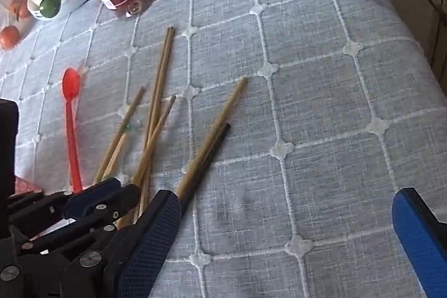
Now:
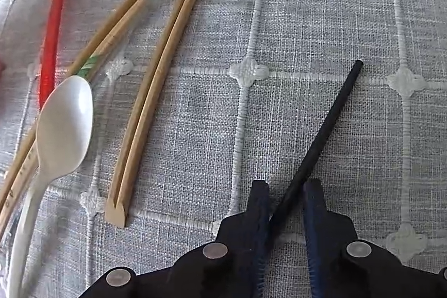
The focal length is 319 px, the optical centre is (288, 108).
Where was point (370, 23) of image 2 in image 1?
[256, 117]
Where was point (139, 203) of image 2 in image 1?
hidden
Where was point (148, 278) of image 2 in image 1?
on the gripper
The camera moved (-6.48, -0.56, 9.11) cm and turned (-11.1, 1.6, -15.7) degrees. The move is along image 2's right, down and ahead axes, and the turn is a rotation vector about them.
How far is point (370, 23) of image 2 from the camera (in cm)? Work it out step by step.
In image 1: (256, 117)
Lens distortion: too large to triangulate
Estimated depth ~ 14.5 cm
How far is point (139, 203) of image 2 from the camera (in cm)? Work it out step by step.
In image 1: hidden, so can't triangulate
Estimated depth ~ 12.7 cm
